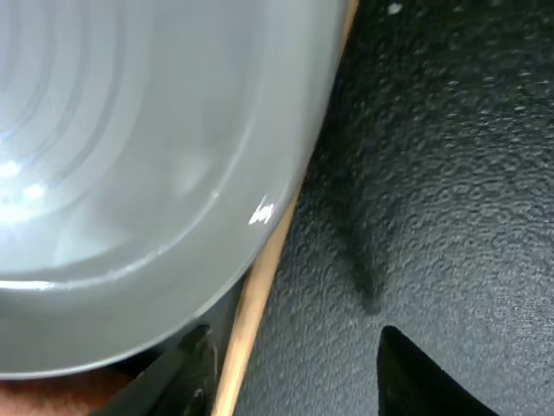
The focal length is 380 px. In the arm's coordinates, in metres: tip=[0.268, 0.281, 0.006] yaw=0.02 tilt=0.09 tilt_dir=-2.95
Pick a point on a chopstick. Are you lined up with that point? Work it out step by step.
Chopstick: at (269, 266)
Going straight down, the gripper lands at: (294, 304)
Gap right in the picture: about -0.007 m
Gap up in the picture: about 0.015 m
Picture right, in the arm's axes = (cos(yaw), sin(yaw)) = (cos(0.02), sin(0.02)) = (1.000, 0.020)
Picture up, in the arm's axes = (-sin(yaw), cos(yaw)) = (-0.020, 1.000)
Move = gap right * picture right + gap up * picture up = -0.007 * (1.000, 0.020) + 0.015 * (-0.020, 1.000) = (-0.007, 0.015) m
Goal = tip + move = (0.268, 0.281) + (-0.007, 0.015) = (0.261, 0.296) m
Distance to move = sqrt((-0.007)^2 + 0.015^2) = 0.017 m
Lined up (within 0.02 m)? 0.017 < 0.02, so yes
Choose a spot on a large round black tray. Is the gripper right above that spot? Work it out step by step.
Large round black tray: at (478, 173)
Going straight down, the gripper lands at: (294, 304)
Gap right in the picture: about 0.043 m
Gap up in the picture: about 0.042 m
Picture right, in the arm's axes = (cos(yaw), sin(yaw)) = (cos(0.02), sin(0.02)) = (1.000, 0.020)
Picture up, in the arm's axes = (-sin(yaw), cos(yaw)) = (-0.020, 1.000)
Move = gap right * picture right + gap up * picture up = 0.043 * (1.000, 0.020) + 0.042 * (-0.020, 1.000) = (0.042, 0.043) m
Goal = tip + move = (0.268, 0.281) + (0.042, 0.043) = (0.310, 0.324) m
Distance to move = sqrt(0.042^2 + 0.043^2) = 0.060 m
Lined up (within 0.02 m)? 0.060 >= 0.02, so no
